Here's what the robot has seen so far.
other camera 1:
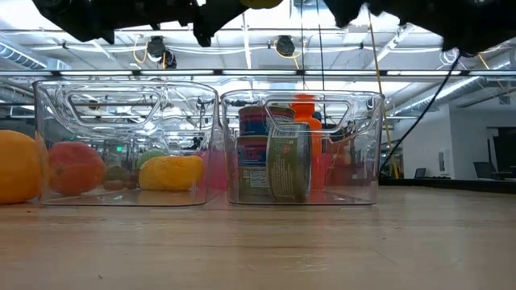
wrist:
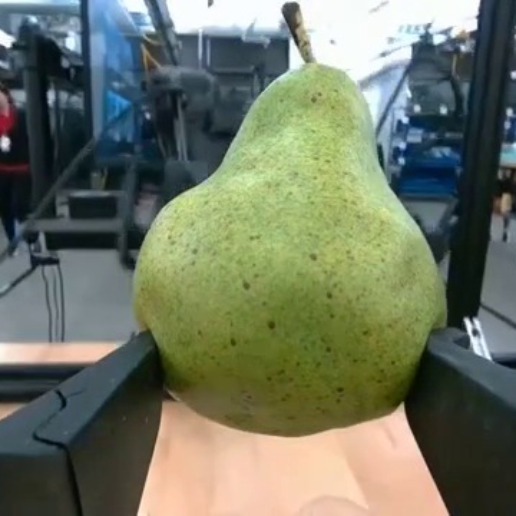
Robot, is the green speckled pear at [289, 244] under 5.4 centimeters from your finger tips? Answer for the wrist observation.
Yep

